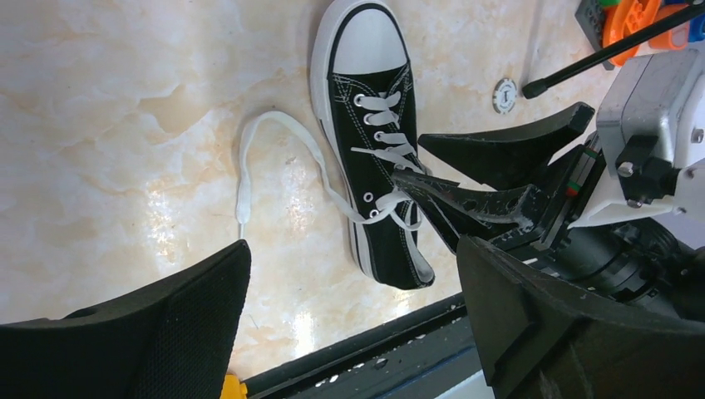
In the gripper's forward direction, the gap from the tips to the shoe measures 162 millimetres.
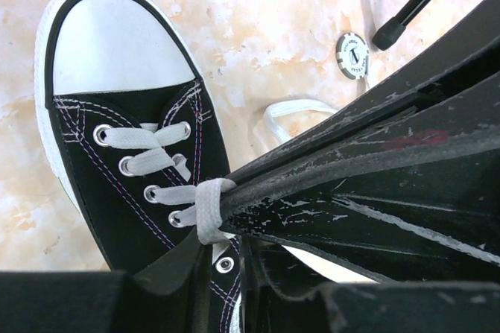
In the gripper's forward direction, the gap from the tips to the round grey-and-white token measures 181 millimetres.
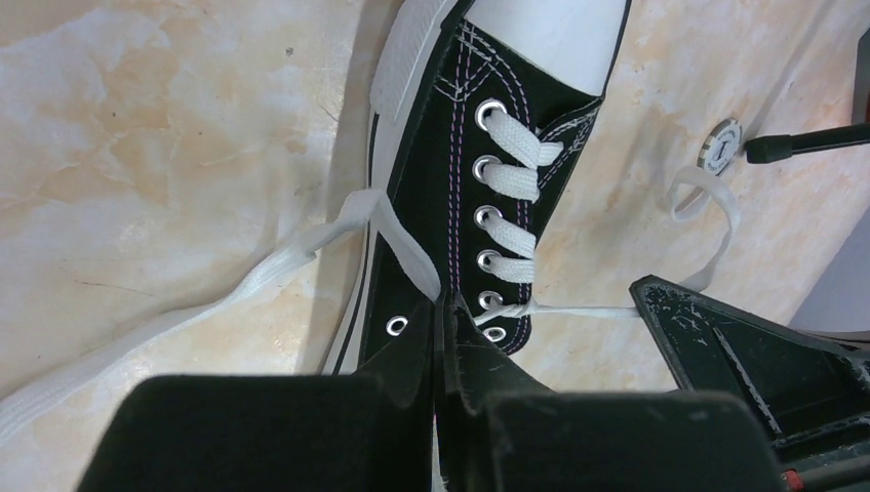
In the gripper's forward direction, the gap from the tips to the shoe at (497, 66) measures 39 millimetres.
